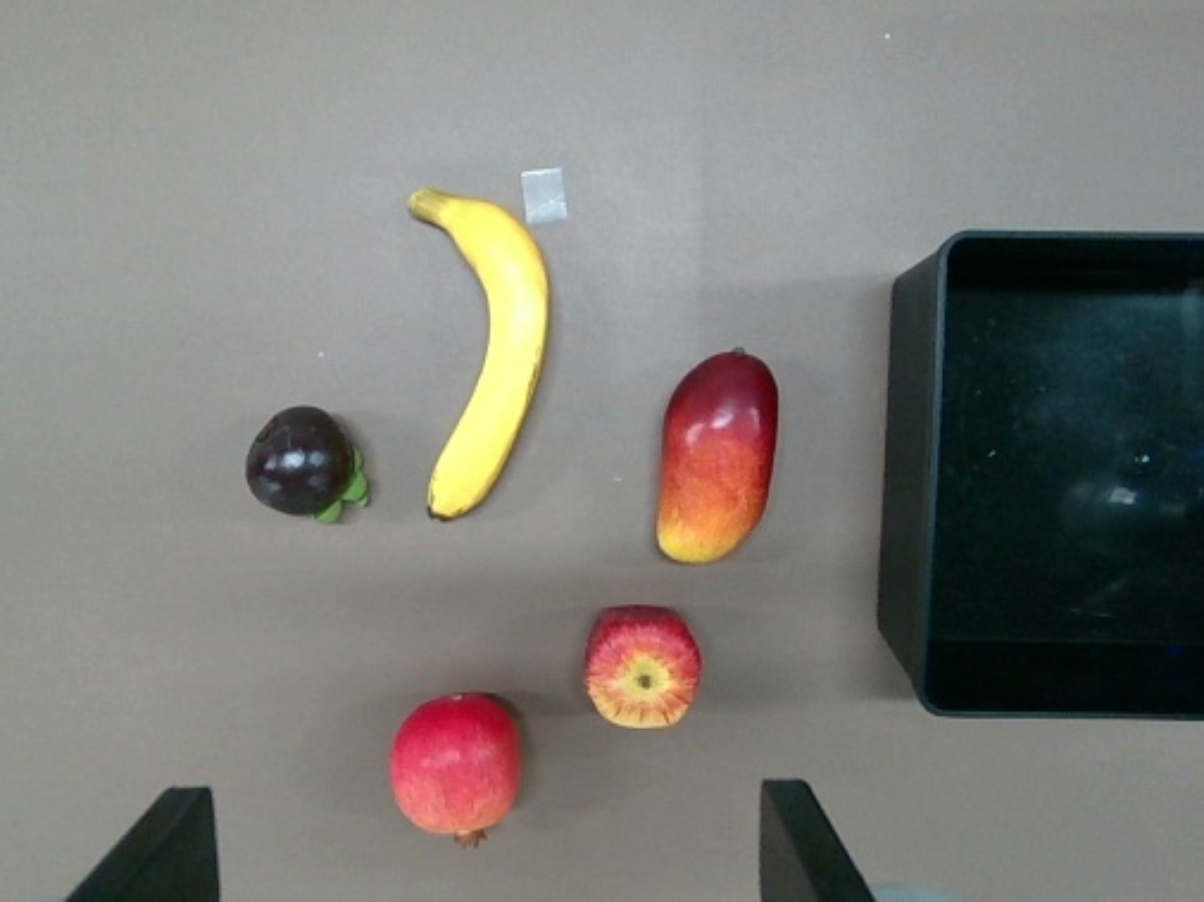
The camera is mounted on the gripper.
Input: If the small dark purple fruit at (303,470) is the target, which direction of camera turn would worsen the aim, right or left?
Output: right
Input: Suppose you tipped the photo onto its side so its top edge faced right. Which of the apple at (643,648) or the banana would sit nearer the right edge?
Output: the banana
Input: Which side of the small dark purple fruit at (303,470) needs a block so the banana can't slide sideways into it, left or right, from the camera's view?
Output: right
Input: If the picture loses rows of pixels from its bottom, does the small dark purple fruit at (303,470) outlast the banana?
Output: no
